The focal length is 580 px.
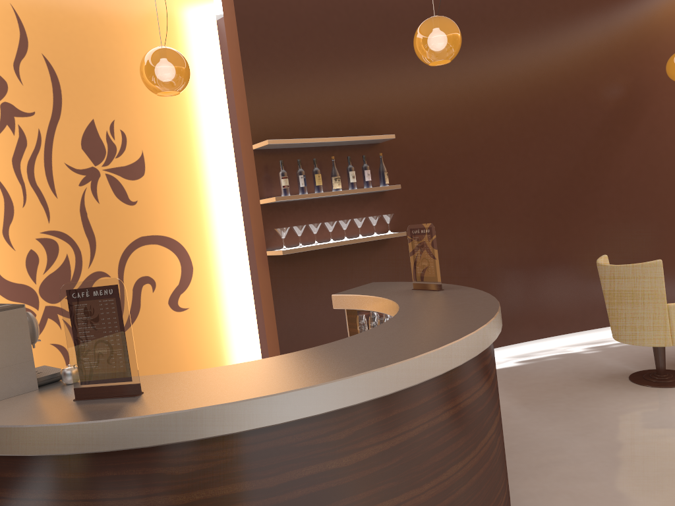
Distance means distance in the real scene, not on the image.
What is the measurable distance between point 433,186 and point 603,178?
6.33 ft

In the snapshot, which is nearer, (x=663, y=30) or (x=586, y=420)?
(x=586, y=420)

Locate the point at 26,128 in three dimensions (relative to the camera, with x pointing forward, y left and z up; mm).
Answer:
(4262, 2271, 911)

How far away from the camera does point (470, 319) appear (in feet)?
8.55

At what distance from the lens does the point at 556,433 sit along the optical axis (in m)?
3.92

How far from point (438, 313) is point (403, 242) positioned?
2696mm

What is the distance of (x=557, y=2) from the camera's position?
5.95 metres

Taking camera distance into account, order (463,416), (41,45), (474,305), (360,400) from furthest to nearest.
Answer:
(41,45) > (474,305) > (463,416) > (360,400)

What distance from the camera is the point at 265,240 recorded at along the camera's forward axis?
4.77 m

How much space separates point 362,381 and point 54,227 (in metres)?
3.33

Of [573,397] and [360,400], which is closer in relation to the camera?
[360,400]

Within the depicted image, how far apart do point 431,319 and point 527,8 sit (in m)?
4.47

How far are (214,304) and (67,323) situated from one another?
10.7 feet

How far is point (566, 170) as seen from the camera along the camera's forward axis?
6044 mm

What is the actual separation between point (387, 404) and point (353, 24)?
4.12 meters

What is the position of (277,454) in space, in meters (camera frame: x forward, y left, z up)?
(1.90, 0.19, -0.66)

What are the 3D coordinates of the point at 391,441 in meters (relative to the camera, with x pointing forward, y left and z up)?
(2.07, -0.19, -0.67)

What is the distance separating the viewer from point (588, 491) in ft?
10.3

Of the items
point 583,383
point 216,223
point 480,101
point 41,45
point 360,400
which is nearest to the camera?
point 360,400

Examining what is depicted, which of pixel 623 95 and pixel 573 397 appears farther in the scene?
pixel 623 95

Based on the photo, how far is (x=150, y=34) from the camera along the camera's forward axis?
497 cm

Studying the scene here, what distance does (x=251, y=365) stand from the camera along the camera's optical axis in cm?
224

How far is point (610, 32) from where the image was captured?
238 inches
